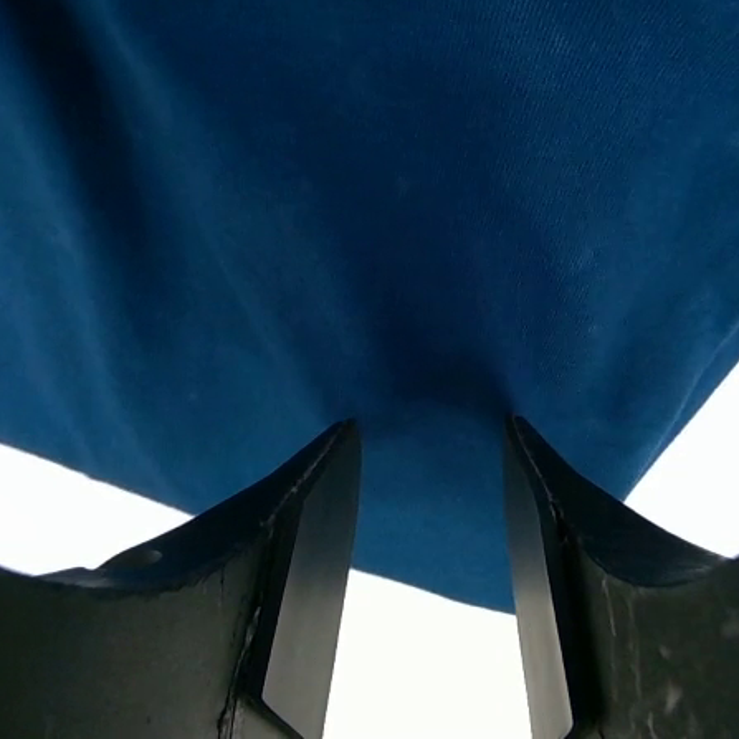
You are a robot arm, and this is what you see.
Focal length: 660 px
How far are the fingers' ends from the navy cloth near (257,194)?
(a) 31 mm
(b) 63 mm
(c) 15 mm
(b)
